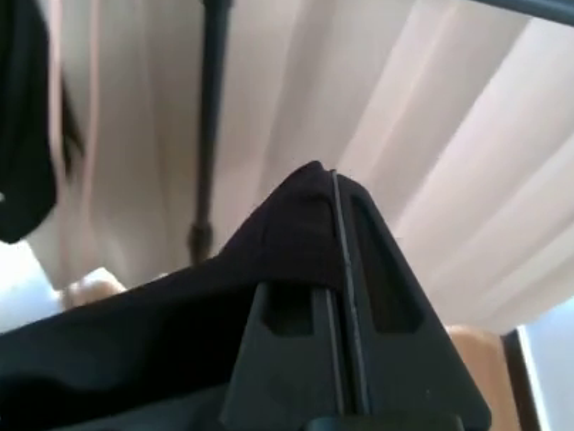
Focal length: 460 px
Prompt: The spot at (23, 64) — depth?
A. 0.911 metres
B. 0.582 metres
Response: B.

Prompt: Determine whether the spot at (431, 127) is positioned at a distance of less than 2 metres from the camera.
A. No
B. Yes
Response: B.

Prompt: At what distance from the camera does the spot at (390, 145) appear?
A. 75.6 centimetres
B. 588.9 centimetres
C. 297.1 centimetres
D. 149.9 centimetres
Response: A.

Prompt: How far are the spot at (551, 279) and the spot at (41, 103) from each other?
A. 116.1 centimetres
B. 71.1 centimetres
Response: A.

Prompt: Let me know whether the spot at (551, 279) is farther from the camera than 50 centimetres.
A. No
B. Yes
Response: B.

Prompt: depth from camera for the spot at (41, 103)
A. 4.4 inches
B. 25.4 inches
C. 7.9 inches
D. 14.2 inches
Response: B.

